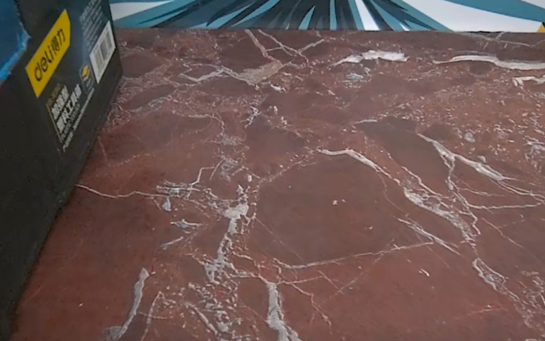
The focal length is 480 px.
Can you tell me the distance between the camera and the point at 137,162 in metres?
0.291

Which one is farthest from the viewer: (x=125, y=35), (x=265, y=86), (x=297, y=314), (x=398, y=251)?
(x=125, y=35)

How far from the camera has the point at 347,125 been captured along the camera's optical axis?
316 millimetres

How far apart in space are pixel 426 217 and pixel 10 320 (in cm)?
21.2

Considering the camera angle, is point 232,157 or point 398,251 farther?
point 232,157

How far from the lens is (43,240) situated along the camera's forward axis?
23.6cm

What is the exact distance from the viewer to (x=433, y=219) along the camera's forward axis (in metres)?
0.262

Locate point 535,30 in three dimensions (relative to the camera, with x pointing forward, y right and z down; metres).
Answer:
(0.434, 0.228, -0.113)

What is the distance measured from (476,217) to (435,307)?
2.48 inches

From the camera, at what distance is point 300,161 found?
11.48 inches

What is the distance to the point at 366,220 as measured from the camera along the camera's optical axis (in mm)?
260

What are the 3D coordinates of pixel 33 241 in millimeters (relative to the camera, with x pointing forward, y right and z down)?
(223, -116, 32)

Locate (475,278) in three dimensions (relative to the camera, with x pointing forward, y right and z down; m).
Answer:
(0.236, 0.098, 0.049)

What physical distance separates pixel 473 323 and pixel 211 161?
16.3 cm

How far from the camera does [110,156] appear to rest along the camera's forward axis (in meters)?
0.295

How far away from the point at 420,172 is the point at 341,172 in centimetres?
4.6

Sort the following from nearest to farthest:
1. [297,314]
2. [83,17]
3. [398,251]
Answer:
[297,314]
[398,251]
[83,17]

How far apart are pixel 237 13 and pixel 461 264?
289mm

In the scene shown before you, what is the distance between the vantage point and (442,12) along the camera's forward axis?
429 mm

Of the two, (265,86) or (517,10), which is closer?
(265,86)

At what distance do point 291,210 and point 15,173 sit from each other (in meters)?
0.140

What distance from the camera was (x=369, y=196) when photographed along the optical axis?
0.272m
